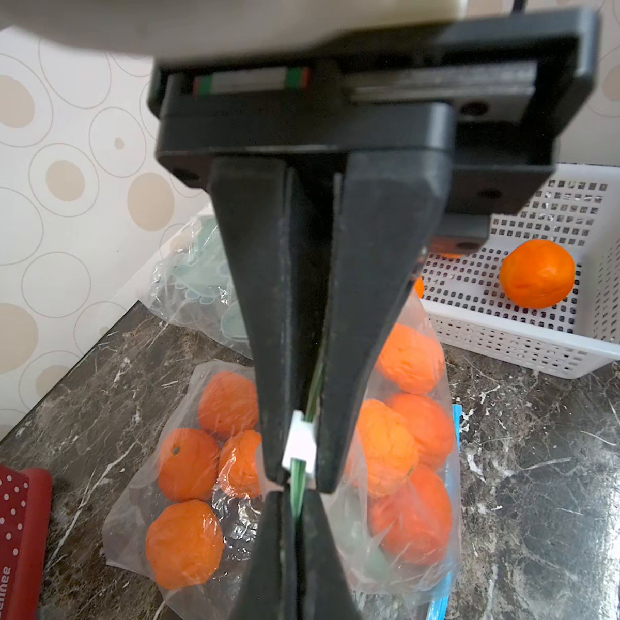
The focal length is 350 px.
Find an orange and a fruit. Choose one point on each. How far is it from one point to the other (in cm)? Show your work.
Orange: pixel (184, 541), depth ≈ 31.9 cm
Fruit: pixel (187, 453), depth ≈ 36.4 cm
Gap in the image plane ≈ 5.9 cm
Depth gap = 36.4 - 31.9 = 4.5 cm
Total distance = √(gap in the image plane² + depth gap²) = √(5.9² + 4.5²) = 7.4 cm
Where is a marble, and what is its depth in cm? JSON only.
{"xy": [545, 429], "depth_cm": 35.5}
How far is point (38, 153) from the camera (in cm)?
51.9
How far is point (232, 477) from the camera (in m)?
0.353
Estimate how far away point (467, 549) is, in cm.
31.1
